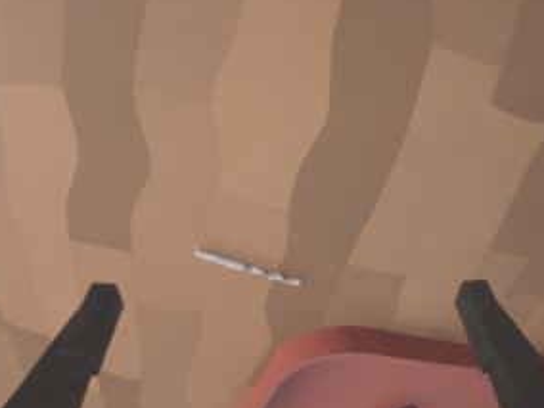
For the spot at column 456, row 165 and the tray located at column 366, row 395, which is farther from the camera?
a. the spot at column 456, row 165
b. the tray located at column 366, row 395
Answer: b
Estimate the camera's range to the spot at column 456, row 317.
a. 1516 millimeters
b. 788 millimeters
c. 213 millimeters
d. 409 millimeters
Answer: c
How much further from the camera does the spot at column 278, row 334 appear to be than the spot at column 223, row 163?
a. 90 millimeters
b. 56 millimeters
Answer: b
how much farther is the spot at column 255, row 385 compared to the spot at column 217, row 146
a. 153 millimeters
b. 90 millimeters
Answer: b
Determine the distance from the spot at column 255, row 385 to the spot at column 456, row 317.
a. 62 millimeters
b. 29 millimeters
c. 134 millimeters
Answer: c
depth from camera for the spot at column 144, row 276
a. 55 millimeters
b. 105 millimeters
c. 198 millimeters
Answer: c
What is the distance between the tray located at column 366, row 395 and the spot at column 217, row 146, measured point to point?
a. 197 millimeters
b. 92 millimeters
Answer: a
